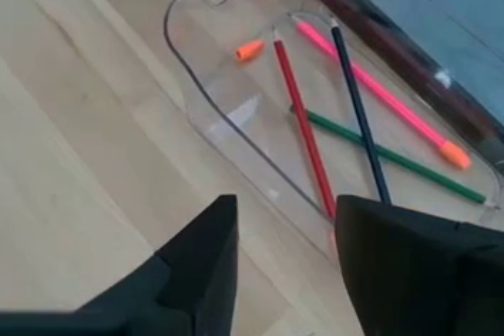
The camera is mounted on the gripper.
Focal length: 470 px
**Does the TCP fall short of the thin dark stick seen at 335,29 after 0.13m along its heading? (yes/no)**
yes

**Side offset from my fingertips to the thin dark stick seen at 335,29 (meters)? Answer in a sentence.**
Measured left/right from the fingertips, the thin dark stick seen at 335,29 sits 0.066m to the right.

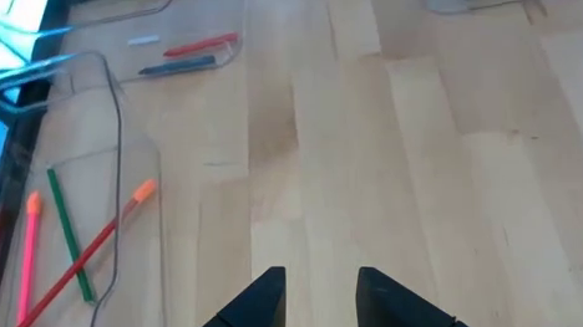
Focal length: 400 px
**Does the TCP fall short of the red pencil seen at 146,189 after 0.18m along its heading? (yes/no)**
yes

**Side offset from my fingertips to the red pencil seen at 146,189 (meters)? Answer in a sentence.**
Measured left/right from the fingertips, the red pencil seen at 146,189 sits 0.141m to the left.

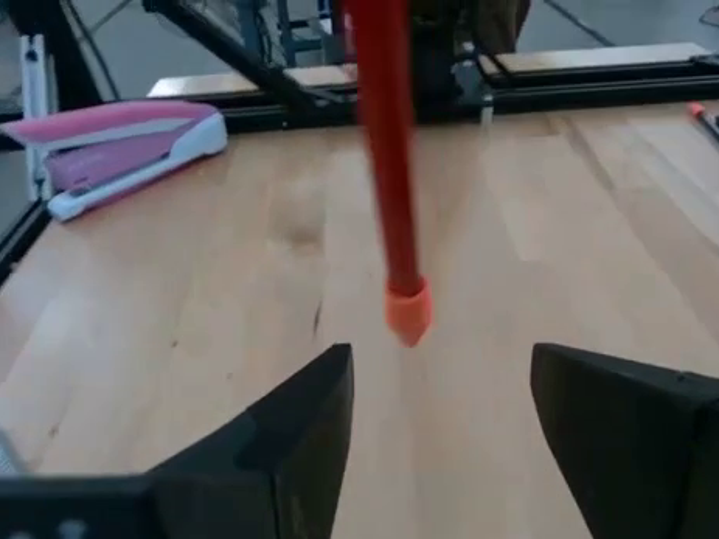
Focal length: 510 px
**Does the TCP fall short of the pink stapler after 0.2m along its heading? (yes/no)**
yes

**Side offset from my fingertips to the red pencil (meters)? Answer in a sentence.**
Measured left/right from the fingertips, the red pencil sits 0.014m to the left.

